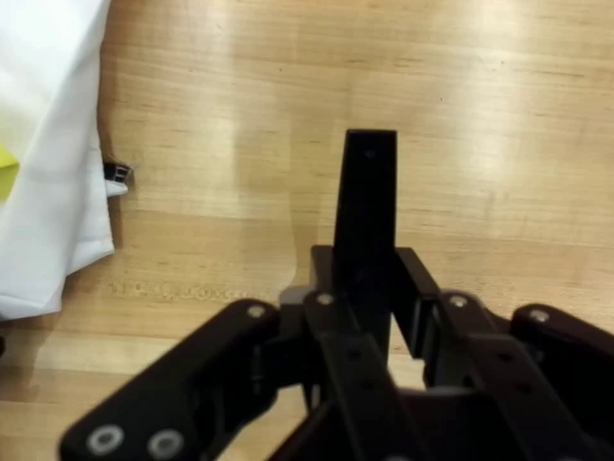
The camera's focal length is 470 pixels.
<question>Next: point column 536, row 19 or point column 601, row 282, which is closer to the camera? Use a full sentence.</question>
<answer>Comparing how far point column 536, row 19 and point column 601, row 282 are from the camera, the nearer is point column 536, row 19.</answer>
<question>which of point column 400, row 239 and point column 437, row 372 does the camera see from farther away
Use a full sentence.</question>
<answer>Of point column 400, row 239 and point column 437, row 372, the one sitting further away is point column 400, row 239.</answer>
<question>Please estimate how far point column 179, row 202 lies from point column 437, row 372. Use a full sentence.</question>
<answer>The direct distance between point column 179, row 202 and point column 437, row 372 works out to 0.172 meters.</answer>
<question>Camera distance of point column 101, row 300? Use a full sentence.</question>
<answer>From the look of it, point column 101, row 300 is 0.269 meters from the camera.</answer>
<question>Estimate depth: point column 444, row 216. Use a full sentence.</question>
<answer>The camera sees point column 444, row 216 at a depth of 0.264 meters.</answer>
